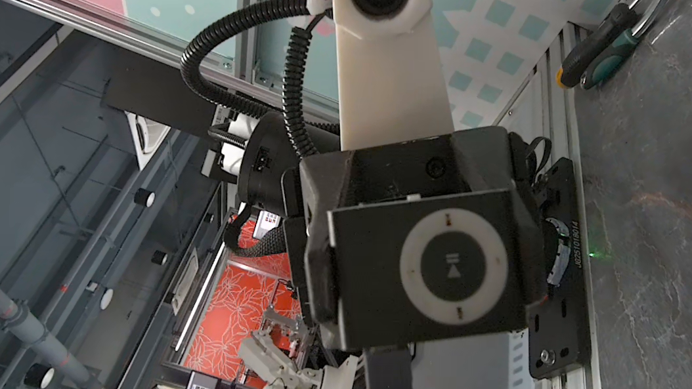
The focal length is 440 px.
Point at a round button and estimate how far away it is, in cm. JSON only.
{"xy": [452, 262], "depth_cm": 9.0}
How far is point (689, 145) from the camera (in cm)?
31.3
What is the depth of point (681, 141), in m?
0.321
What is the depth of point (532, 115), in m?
0.597
